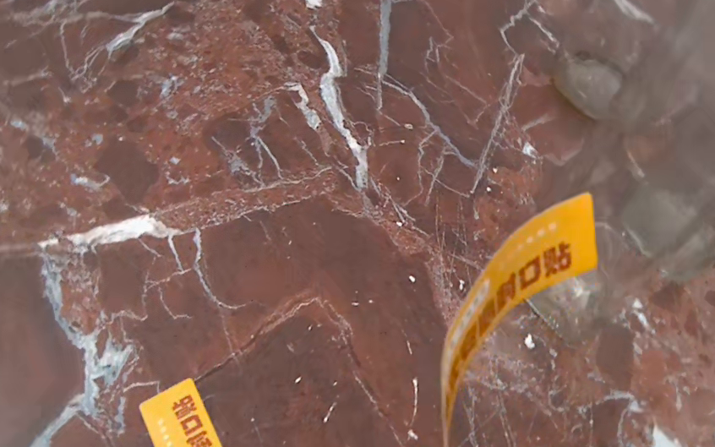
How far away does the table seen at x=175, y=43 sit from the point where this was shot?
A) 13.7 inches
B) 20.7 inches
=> A
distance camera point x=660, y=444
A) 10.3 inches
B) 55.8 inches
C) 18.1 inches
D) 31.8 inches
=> A
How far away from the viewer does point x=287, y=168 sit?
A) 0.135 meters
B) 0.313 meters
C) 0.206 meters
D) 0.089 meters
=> B
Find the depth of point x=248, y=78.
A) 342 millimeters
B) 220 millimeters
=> A
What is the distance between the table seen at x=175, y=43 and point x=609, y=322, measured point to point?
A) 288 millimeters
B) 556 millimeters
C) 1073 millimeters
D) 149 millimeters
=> A
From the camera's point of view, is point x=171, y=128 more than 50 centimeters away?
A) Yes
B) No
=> B
